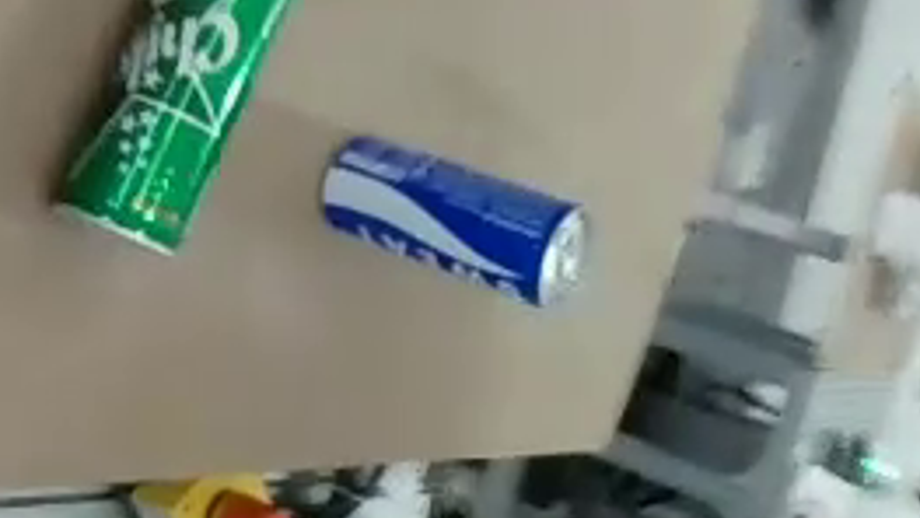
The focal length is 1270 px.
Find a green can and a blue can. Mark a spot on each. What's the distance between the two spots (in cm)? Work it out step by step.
Green can: pixel (183, 85), depth ≈ 47.1 cm
Blue can: pixel (456, 222), depth ≈ 59.5 cm
Difference in the image plane ≈ 11.9 cm
Depth difference = 59.5 - 47.1 = 12.4 cm
Straight-line distance = √(difference in the image plane² + depth difference²) = √(11.9² + 12.4²) = 17.2 cm
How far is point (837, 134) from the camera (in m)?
4.319
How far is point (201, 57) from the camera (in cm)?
47.1
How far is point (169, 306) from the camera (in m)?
0.570
